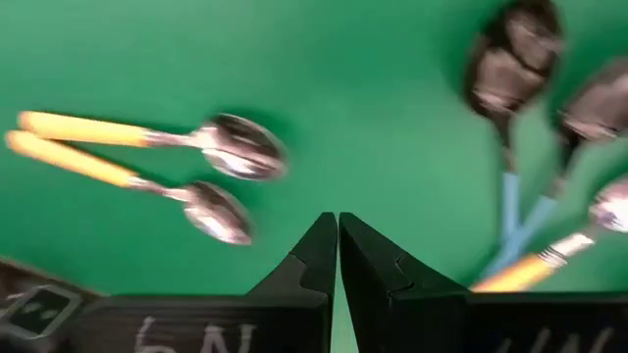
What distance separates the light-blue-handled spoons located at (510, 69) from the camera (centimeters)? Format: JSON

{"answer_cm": 14.6}

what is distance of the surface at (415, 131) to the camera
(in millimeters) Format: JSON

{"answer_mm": 181}

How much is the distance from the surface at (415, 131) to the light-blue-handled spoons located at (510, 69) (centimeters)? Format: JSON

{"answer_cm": 5.4}

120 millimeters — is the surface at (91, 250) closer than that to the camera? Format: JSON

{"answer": false}

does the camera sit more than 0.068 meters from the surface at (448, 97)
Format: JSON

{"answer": true}

